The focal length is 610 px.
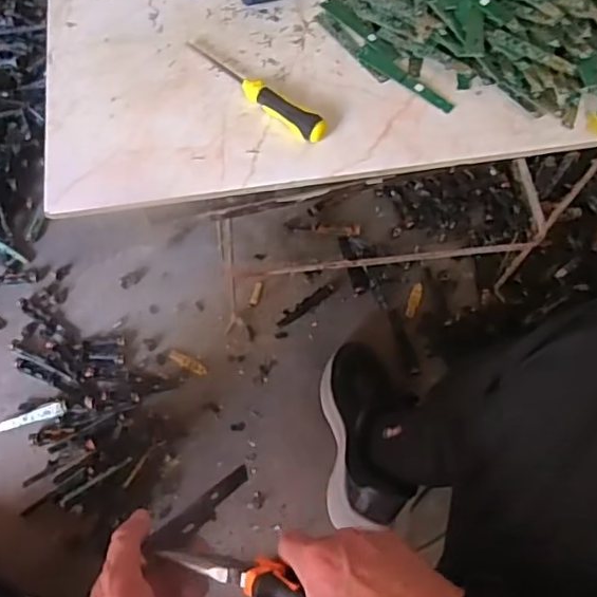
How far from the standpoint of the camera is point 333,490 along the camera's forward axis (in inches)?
28.97

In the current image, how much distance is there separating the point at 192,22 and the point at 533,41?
298 mm

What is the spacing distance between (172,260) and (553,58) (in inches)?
23.60

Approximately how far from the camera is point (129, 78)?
0.508 metres

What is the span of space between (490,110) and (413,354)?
428 millimetres

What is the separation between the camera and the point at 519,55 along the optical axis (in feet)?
1.674

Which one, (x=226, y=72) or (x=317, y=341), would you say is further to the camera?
(x=317, y=341)

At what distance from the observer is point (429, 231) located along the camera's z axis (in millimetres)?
948

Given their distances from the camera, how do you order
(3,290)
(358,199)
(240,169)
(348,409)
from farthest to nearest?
1. (358,199)
2. (3,290)
3. (348,409)
4. (240,169)

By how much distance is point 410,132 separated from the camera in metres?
0.502

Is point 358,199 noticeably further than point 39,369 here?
Yes

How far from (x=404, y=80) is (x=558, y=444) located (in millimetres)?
311

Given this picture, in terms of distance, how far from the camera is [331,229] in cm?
94.1

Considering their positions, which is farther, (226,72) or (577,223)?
(577,223)

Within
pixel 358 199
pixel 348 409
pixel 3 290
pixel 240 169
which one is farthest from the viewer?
pixel 358 199

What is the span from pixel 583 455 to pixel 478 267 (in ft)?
1.888

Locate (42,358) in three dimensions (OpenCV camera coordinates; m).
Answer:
(-0.356, 0.083, 0.830)

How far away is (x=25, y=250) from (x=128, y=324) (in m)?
0.204

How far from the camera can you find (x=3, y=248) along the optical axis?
35.17 inches

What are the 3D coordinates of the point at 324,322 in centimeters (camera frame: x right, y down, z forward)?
(3.7, 3.4, 88.9)

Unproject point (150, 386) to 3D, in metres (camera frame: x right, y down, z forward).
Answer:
(-0.205, 0.120, 0.837)

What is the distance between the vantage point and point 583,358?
15.99 inches

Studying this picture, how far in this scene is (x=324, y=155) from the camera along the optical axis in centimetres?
48.6
